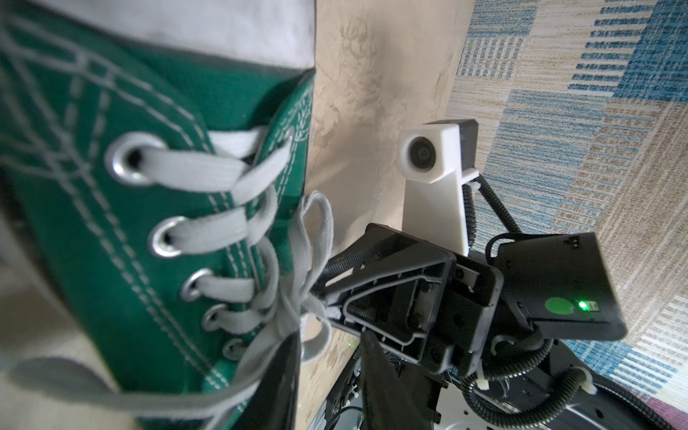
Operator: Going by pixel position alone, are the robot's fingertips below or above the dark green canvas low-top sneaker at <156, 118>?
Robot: The robot's fingertips appear below the dark green canvas low-top sneaker at <156, 118> in the photo.
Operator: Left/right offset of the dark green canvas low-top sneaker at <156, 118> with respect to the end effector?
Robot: Estimate: 1.2 inches left.
